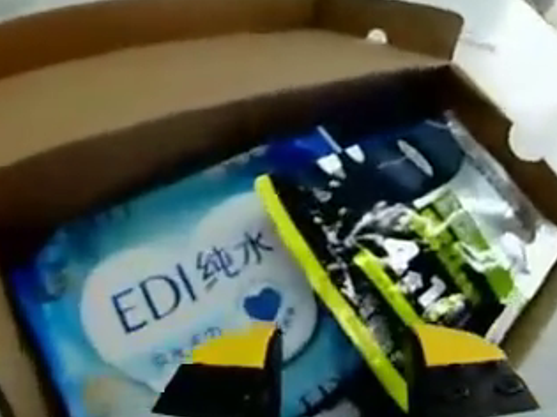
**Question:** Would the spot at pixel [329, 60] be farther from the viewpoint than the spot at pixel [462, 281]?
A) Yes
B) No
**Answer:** A

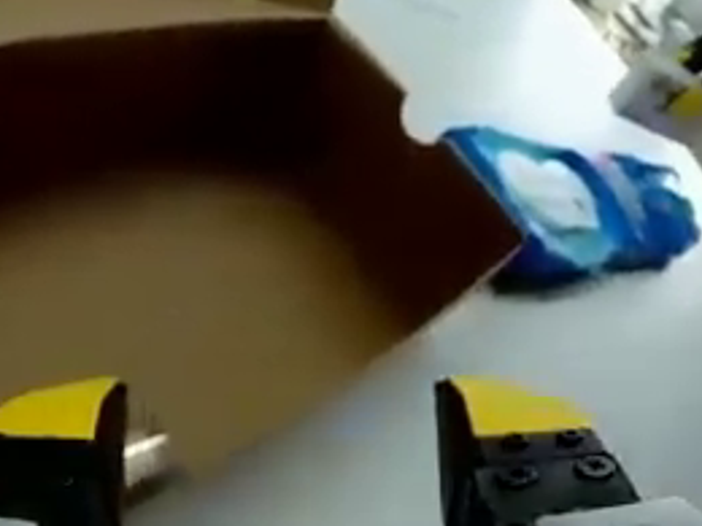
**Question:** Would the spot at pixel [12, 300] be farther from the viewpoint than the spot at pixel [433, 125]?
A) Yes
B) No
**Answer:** B

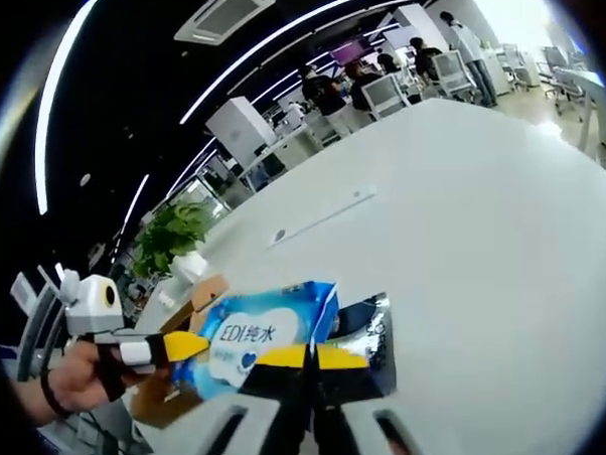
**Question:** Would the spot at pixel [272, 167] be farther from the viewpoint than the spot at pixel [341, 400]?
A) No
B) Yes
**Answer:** B

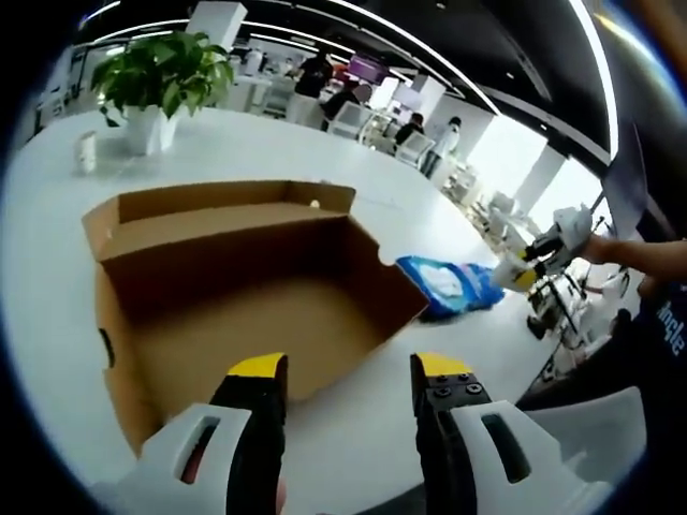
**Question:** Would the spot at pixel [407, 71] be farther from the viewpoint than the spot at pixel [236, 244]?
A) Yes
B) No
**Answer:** A

